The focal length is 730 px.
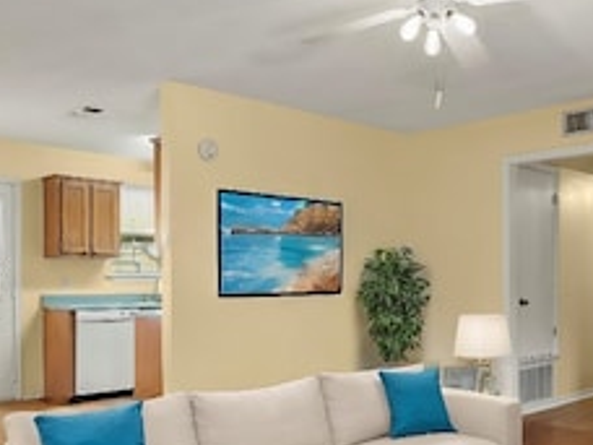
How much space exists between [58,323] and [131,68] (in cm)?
344

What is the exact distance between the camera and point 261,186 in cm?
562

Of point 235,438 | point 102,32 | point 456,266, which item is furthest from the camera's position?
point 456,266

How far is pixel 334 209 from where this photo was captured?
6134 mm

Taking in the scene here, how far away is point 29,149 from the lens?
7.71 m

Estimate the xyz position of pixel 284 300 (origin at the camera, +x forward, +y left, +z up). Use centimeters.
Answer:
(576, 6, -63)

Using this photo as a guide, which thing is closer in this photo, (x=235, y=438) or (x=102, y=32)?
(x=235, y=438)

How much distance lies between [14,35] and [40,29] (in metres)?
0.20

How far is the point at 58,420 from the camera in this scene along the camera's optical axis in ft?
9.15

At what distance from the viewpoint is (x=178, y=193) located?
5.10m

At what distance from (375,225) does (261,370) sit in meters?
1.76

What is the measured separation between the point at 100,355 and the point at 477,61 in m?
4.79

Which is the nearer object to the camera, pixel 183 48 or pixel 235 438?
pixel 235 438

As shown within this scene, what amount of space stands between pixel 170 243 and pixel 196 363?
0.86 m

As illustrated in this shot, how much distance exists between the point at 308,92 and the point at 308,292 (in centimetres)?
160

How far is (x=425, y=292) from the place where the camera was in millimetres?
6501

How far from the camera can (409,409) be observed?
3.69 meters

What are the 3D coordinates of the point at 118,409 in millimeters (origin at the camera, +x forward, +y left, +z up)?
(2917, 679, -742)

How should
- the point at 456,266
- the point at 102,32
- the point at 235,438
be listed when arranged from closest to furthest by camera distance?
the point at 235,438
the point at 102,32
the point at 456,266

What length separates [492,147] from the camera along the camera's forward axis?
6125mm

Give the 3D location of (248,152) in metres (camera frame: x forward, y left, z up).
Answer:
(5.56, 0.32, 0.51)

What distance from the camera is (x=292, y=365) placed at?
581cm
